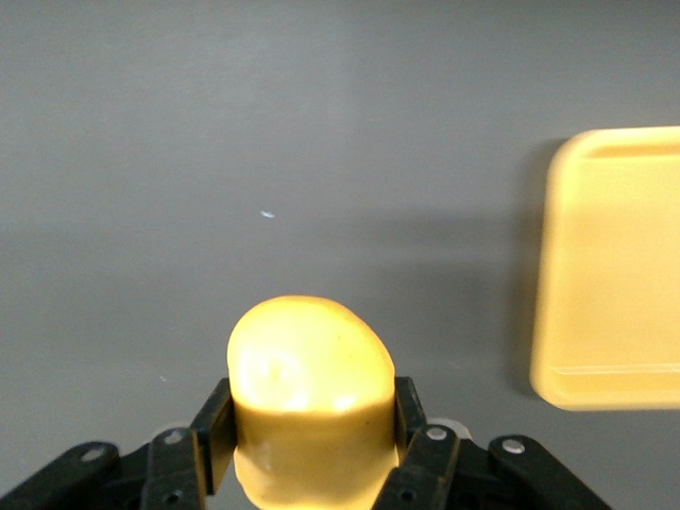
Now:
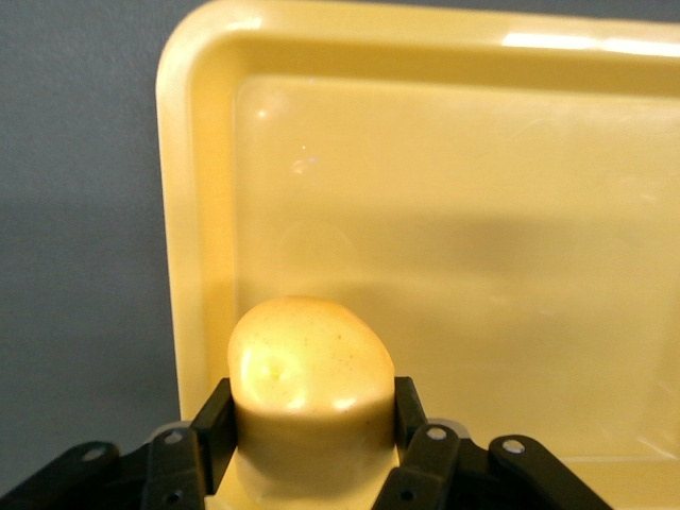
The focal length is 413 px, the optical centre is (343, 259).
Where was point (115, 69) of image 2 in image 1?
[513, 163]
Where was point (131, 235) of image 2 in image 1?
[507, 248]
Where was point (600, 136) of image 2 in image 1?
out of view
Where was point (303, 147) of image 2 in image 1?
[609, 196]
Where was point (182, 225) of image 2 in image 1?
[561, 242]
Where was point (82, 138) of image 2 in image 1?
[490, 199]
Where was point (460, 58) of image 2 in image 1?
out of view
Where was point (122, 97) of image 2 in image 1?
[514, 177]
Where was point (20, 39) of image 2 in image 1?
[469, 154]
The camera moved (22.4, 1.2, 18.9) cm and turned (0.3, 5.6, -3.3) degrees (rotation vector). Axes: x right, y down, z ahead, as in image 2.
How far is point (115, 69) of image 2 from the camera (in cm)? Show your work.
In image 1: (513, 163)
Lens distortion: small
Without the rotation = (513, 163) rotated by (-0.3, -5.6, 3.3) degrees = (472, 177)
Parallax in x = 472 - 115 = 357 px
Pixels from centre = 472 - 343 = 129 px
Depth = (focal length × move right - pixels from centre × move ahead) / parallax = (413 × 22.4 - 129 × 18.9) / 357 = (9251.2 - 2438.1) / 357 = 6813.1 / 357 = 19.1 cm
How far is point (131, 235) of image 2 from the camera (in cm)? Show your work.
In image 1: (507, 248)
Lens distortion: small
Without the rotation = (507, 248) rotated by (-0.3, -5.6, 3.3) degrees = (462, 258)
Parallax in x = 462 - 131 = 331 px
Pixels from centre = 462 - 343 = 119 px
Depth = (focal length × move right - pixels from centre × move ahead) / parallax = (413 × 22.4 - 119 × 18.9) / 331 = (9251.2 - 2249.1) / 331 = 7002.1 / 331 = 21.2 cm
